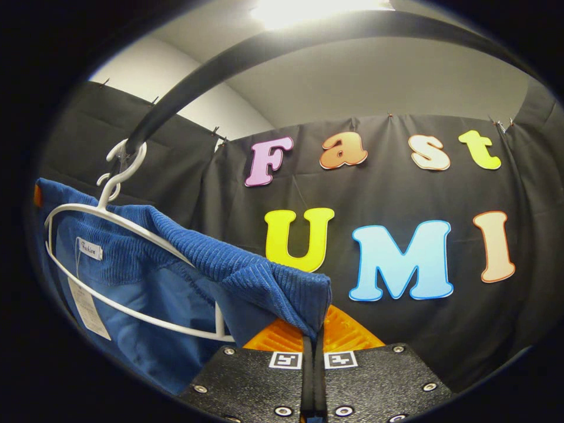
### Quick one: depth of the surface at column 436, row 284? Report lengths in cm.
~40.5 cm

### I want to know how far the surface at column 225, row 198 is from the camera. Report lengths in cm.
~104.7 cm

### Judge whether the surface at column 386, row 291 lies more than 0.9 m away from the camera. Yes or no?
no

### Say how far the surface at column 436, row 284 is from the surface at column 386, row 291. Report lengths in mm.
~175 mm

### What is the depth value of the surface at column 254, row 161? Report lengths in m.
~1.078 m

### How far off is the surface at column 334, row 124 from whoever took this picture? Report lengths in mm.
~921 mm

